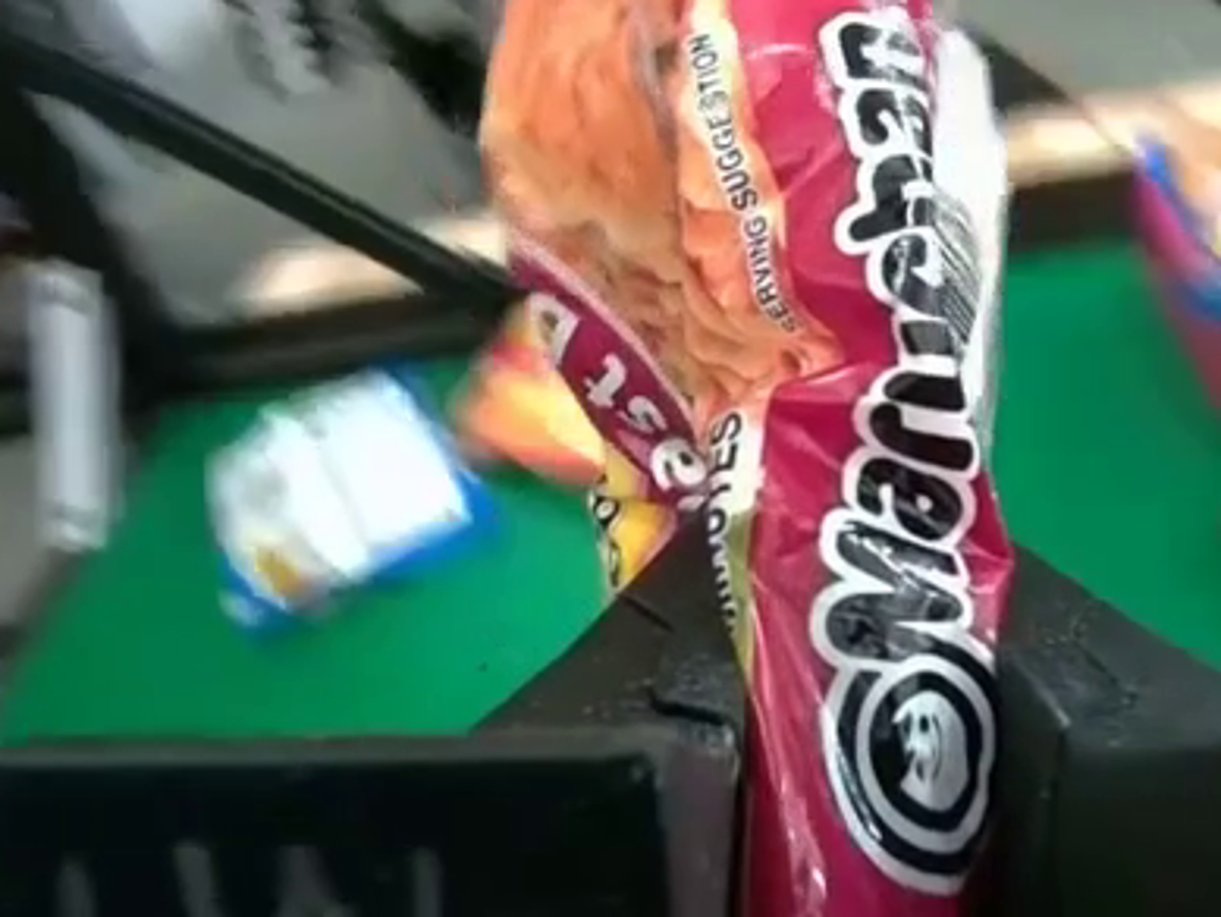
For a robot that picked up the blue Soy Sauce packet at pixel (349, 500), which way would it carry it to reach the noodle packet at pixel (745, 164), left or right in the frame?
A) right
B) left
Answer:
A) right
with the blue Soy Sauce packet at pixel (349, 500) as reference, is the noodle packet at pixel (745, 164) up or down in the image
A) up
B) down
Answer:
A) up
Is a finger opening of 6 centimeters wide enough for the blue Soy Sauce packet at pixel (349, 500)?
A) No
B) Yes
Answer:
A) No
With respect to the camera, is the blue Soy Sauce packet at pixel (349, 500) moved farther or closer when it's brought to the noodle packet at pixel (745, 164)?
A) farther
B) closer
Answer:
B) closer
